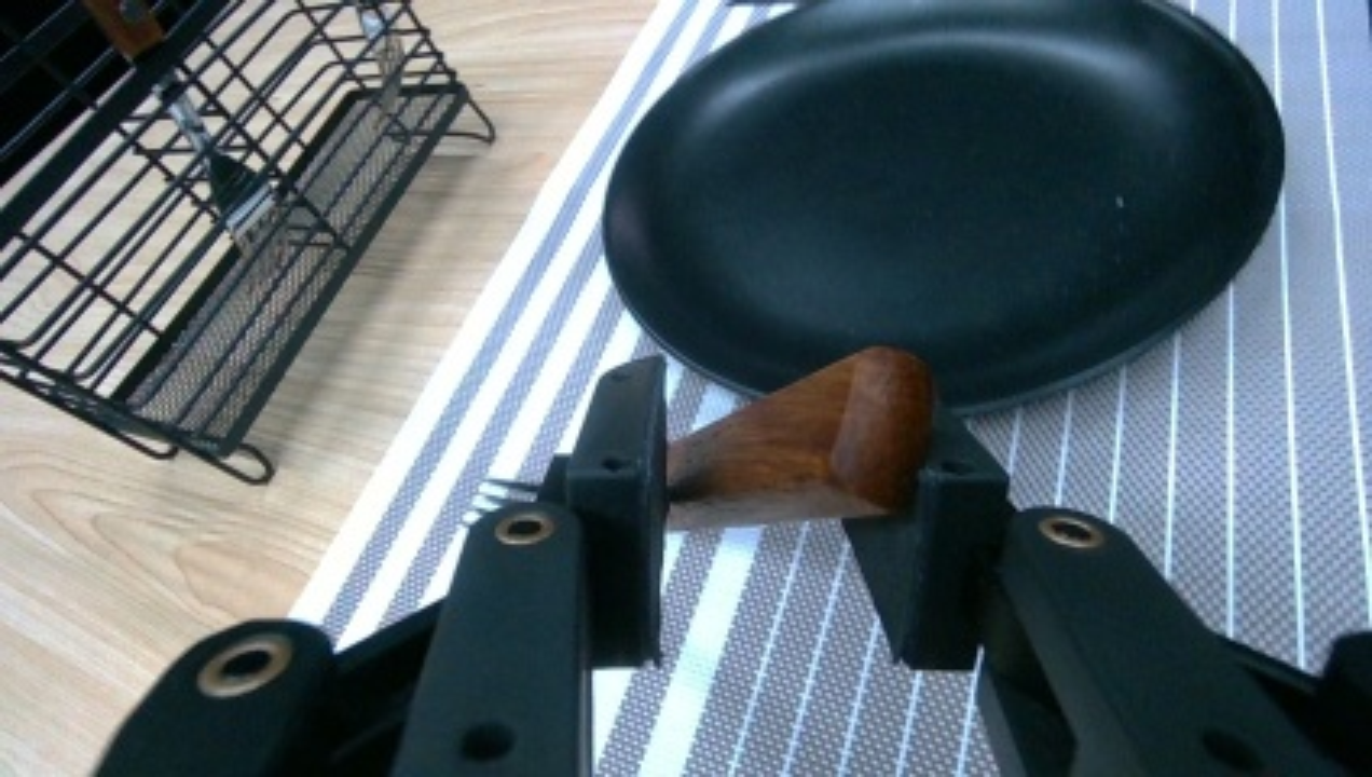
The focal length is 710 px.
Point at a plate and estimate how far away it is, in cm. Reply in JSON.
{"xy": [940, 179], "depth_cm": 25.1}
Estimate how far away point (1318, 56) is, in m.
0.241
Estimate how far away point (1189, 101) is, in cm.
22.4
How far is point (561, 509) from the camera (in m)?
0.076
